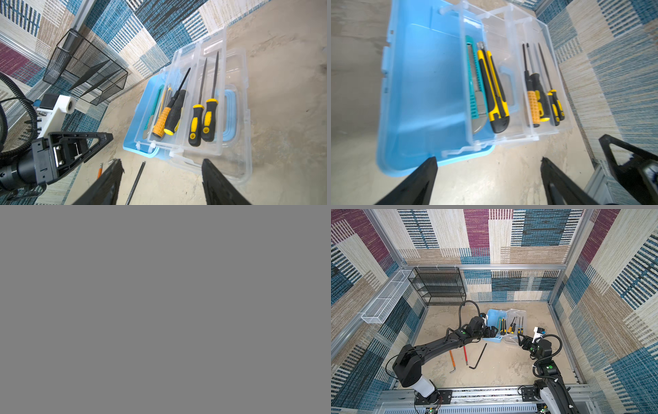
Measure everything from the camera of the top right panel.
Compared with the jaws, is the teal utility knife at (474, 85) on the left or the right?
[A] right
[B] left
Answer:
[B]
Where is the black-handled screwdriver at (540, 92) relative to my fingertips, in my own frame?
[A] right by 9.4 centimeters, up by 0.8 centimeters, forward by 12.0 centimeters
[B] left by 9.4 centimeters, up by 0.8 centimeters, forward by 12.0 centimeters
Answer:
[A]
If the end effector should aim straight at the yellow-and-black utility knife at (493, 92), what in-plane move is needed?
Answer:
right by 1.2 centimeters, up by 0.9 centimeters
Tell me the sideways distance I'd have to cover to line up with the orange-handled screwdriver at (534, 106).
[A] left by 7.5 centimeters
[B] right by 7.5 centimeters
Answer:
[B]
